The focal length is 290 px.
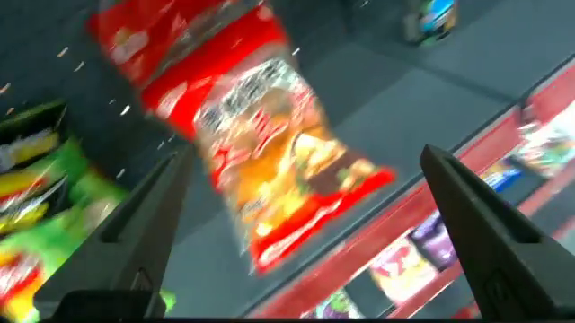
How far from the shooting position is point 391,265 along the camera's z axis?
64.6cm

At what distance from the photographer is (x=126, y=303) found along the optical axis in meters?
0.063

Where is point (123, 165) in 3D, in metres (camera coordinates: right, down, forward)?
(-0.260, -0.003, 0.469)

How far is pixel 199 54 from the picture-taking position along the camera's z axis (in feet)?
1.161

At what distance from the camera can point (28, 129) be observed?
1.150 ft

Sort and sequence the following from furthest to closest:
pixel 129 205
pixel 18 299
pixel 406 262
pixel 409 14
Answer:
1. pixel 406 262
2. pixel 409 14
3. pixel 18 299
4. pixel 129 205

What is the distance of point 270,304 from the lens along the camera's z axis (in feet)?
0.974

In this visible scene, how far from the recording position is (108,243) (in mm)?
78

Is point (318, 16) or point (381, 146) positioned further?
point (318, 16)

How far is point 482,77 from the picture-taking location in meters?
0.368

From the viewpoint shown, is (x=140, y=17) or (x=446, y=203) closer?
(x=446, y=203)

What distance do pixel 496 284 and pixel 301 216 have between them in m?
0.235

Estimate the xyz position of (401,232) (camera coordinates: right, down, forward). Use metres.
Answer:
(0.125, 0.072, 0.321)

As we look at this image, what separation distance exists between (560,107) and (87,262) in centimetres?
45.7

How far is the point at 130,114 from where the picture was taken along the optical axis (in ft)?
1.422

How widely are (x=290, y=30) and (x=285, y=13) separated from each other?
27 mm

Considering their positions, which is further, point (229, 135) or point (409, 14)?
point (409, 14)

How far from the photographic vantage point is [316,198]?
310mm

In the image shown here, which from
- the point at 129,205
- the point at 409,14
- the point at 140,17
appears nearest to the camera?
the point at 129,205

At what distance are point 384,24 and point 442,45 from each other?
0.123 metres

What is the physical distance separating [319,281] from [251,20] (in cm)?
31.3

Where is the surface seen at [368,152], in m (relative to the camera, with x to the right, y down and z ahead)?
(0.101, -0.018, 0.362)

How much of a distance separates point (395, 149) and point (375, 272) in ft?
1.311
